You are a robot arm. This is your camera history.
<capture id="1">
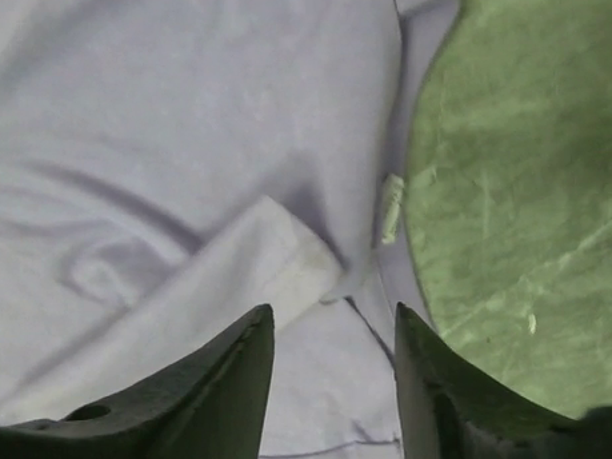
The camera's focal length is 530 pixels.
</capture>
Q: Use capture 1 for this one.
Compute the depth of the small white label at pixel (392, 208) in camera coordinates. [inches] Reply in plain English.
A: I'd estimate 8.7 inches.
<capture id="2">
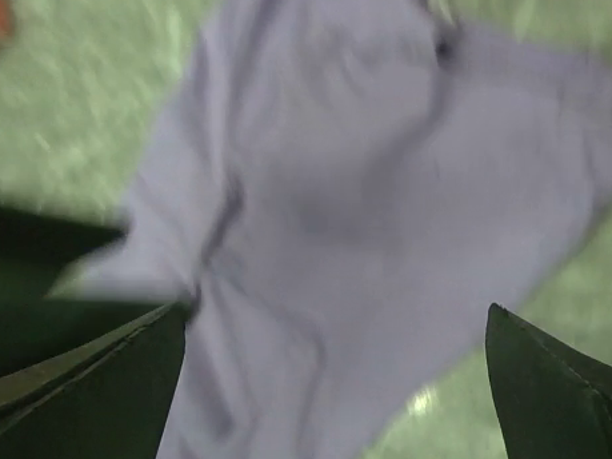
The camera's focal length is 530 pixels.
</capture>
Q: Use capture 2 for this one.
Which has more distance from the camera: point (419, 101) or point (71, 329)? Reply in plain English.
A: I think point (419, 101).
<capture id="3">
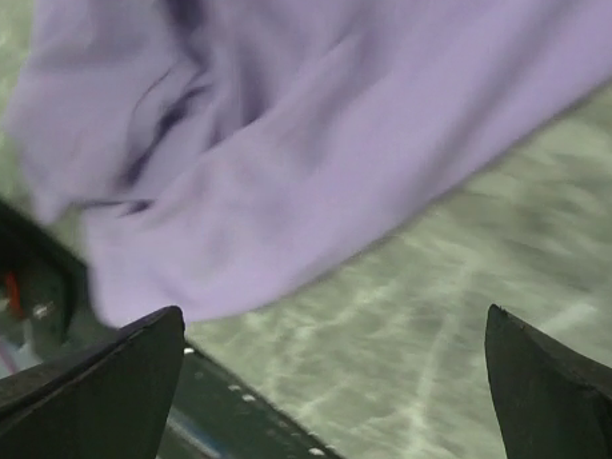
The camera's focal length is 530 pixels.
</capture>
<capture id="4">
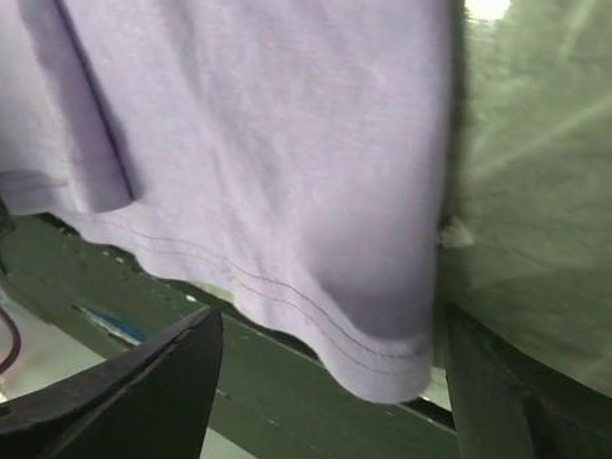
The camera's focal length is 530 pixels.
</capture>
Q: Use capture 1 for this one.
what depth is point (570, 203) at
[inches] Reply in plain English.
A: 8.4 inches from the camera.
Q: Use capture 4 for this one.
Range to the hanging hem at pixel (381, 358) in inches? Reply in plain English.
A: 5.9 inches.
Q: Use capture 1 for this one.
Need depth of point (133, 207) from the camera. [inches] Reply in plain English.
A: It's 9.1 inches away.
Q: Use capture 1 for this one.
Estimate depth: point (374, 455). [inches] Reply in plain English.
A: About 10.1 inches.
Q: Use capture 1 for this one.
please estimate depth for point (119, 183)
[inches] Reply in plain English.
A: Point (119, 183) sits about 9.1 inches away.
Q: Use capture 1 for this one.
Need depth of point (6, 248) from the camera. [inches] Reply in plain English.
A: Depth: 9.5 inches.
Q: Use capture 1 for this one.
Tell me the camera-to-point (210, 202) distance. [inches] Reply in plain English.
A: The camera is 9.0 inches from point (210, 202).
